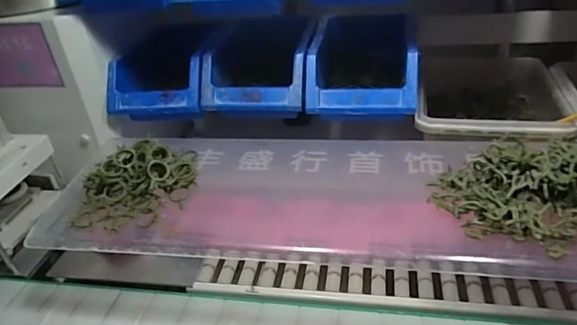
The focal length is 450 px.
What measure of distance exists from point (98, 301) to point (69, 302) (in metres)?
0.03

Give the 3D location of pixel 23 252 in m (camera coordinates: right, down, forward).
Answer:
(-0.319, 0.108, 0.543)

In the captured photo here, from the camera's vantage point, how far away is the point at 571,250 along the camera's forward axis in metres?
0.34

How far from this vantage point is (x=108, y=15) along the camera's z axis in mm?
547

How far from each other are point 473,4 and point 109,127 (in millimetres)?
497

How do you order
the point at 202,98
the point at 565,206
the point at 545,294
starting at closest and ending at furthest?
the point at 565,206, the point at 545,294, the point at 202,98

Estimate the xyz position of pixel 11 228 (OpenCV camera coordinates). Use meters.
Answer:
(-0.334, 0.079, 0.543)

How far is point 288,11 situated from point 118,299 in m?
0.43

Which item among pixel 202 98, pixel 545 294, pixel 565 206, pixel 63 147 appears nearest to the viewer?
pixel 565 206

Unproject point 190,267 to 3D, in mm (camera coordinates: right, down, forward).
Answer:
(-110, 118, 503)

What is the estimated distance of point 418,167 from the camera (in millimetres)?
439

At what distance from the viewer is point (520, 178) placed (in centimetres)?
36.6

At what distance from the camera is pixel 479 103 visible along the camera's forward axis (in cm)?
59.4

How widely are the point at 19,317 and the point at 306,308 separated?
286mm

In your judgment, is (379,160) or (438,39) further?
(438,39)

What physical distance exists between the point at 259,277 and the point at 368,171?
16.5 centimetres

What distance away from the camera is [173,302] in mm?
451

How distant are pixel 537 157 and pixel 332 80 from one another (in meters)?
0.28

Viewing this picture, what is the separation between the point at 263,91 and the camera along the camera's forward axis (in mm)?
512

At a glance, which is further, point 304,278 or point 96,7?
point 96,7

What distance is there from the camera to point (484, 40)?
0.59m

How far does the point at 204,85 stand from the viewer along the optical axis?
52.7 cm

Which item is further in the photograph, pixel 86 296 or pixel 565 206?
pixel 86 296
